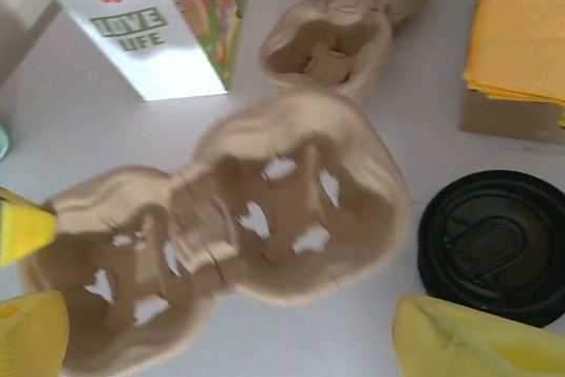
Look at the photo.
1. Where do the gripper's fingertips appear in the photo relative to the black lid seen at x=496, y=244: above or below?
In the photo, the gripper's fingertips are below the black lid seen at x=496, y=244.
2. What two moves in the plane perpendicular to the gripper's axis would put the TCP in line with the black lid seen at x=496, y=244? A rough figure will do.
It's 171mm to the right and 91mm down in the gripper's frame.
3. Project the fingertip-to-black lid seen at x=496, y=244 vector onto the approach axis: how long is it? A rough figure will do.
Close to 145mm.
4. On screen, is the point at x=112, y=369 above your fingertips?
No.
